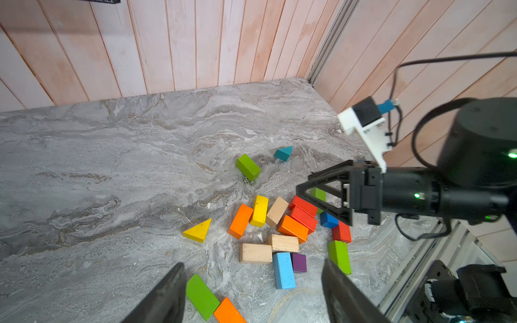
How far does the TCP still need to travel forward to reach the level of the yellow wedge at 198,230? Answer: That'd be 18.8 cm.
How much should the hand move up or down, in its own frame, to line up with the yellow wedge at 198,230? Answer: You'd move 16.6 cm down.
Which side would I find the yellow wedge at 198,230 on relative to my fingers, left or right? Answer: From what I can see, left.
